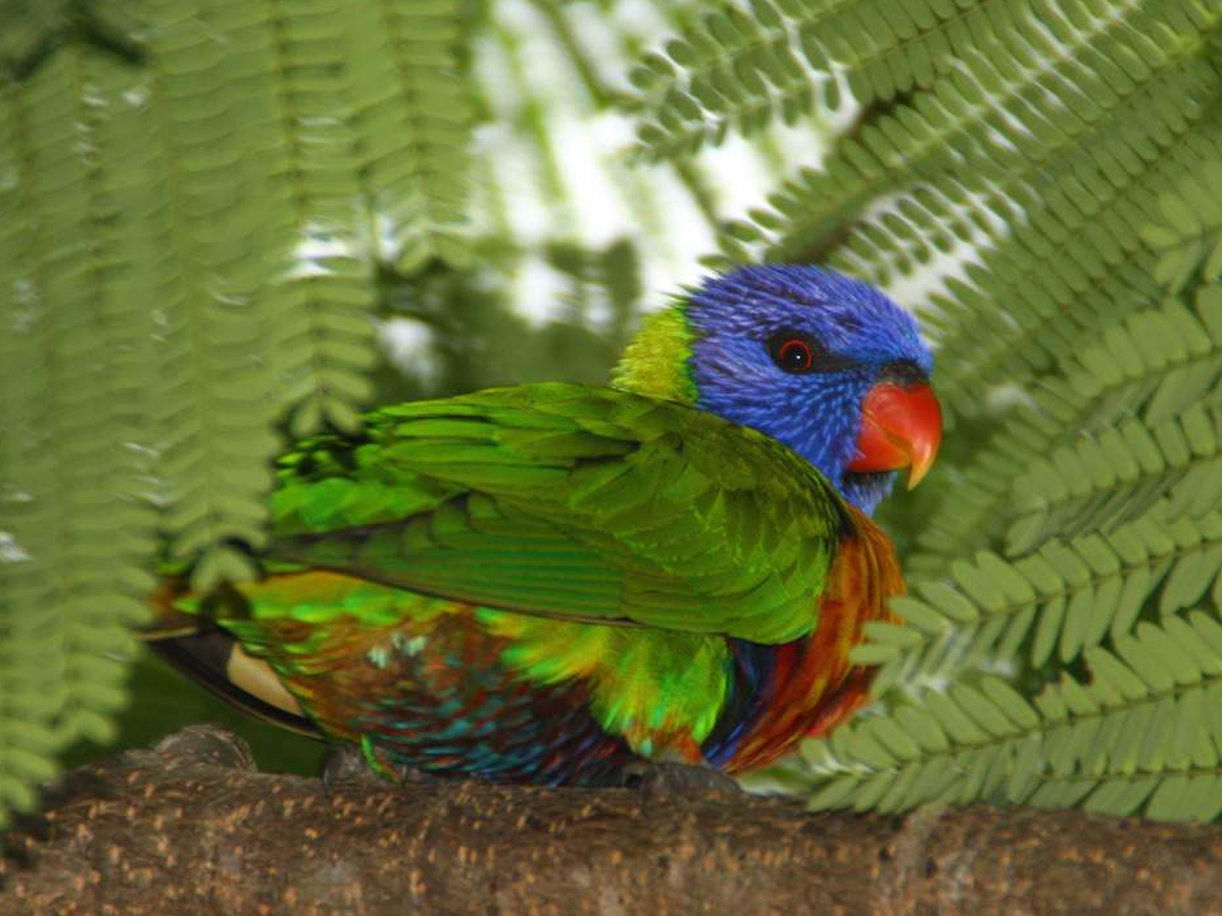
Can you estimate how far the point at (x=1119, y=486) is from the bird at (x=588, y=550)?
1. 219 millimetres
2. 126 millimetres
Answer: 2
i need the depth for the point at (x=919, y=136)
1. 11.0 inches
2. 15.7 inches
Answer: 2
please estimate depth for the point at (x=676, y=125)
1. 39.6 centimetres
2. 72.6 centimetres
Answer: 1
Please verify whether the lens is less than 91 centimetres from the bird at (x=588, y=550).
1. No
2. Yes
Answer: 2
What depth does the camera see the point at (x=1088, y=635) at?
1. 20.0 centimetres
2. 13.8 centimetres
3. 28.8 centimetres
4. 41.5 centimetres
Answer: 3
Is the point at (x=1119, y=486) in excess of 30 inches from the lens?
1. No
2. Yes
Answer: 1
